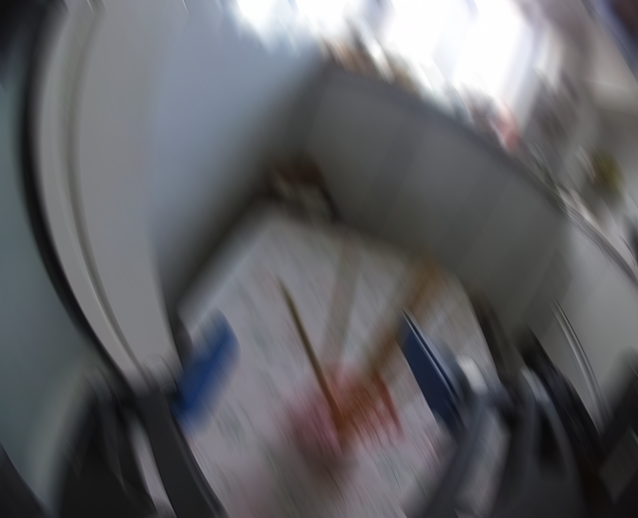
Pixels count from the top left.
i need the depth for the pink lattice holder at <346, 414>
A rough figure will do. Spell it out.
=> twenty-one centimetres
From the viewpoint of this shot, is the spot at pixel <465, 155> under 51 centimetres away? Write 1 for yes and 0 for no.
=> 0
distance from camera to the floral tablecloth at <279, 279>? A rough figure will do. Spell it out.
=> forty-two centimetres
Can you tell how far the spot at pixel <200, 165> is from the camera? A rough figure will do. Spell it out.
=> thirty-seven centimetres
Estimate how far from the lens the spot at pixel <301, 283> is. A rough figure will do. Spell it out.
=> forty-three centimetres
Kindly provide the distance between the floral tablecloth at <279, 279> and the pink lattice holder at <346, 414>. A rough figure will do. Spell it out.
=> twenty-six centimetres
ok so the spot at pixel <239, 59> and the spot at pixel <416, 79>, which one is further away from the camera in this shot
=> the spot at pixel <416, 79>
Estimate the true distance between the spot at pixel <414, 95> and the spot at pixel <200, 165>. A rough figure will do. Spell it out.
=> seventy-five centimetres
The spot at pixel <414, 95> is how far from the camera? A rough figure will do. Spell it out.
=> sixty-seven centimetres
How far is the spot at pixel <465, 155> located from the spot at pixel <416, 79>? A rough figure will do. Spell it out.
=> seventy-two centimetres
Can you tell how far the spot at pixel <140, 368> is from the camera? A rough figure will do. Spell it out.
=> seventeen centimetres
